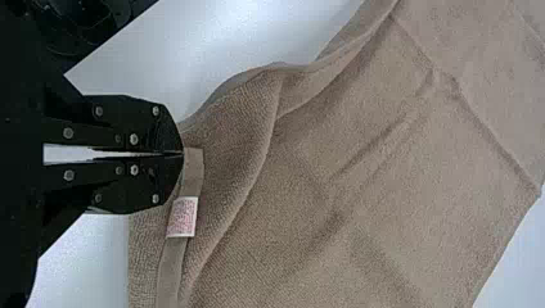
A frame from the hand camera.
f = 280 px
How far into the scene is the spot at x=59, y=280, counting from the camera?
Estimated at 17.8 centimetres.

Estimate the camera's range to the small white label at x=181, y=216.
It's roughly 19.3 centimetres from the lens.

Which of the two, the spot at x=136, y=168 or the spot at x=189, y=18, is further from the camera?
The more distant is the spot at x=189, y=18.

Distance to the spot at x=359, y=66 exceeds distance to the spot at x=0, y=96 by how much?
My estimate is 18.5 centimetres.

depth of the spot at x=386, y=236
Depth: 25.0 centimetres.

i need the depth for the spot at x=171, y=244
It's about 19.3 centimetres away.

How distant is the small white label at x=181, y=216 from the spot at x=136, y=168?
~5.6 centimetres

